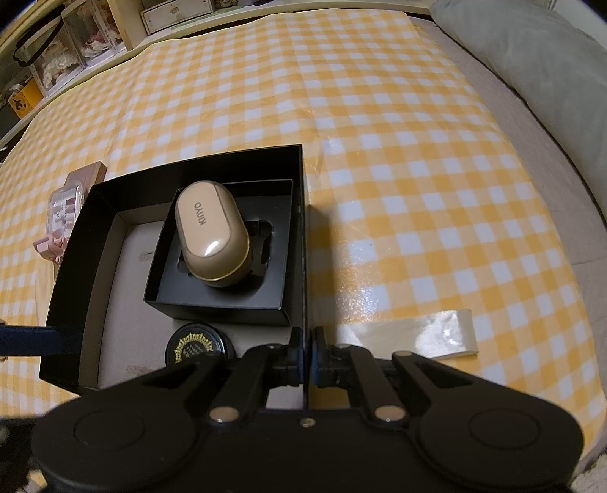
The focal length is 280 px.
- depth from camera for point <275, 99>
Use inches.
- Approx. 11.6in.
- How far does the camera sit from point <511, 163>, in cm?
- Approx. 23.9cm.
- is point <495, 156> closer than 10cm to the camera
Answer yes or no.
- No.
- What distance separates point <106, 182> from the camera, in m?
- Approx. 0.192m.
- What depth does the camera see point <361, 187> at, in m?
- Approx. 0.238m.
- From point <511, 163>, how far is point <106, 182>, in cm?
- Approx. 40.4cm.
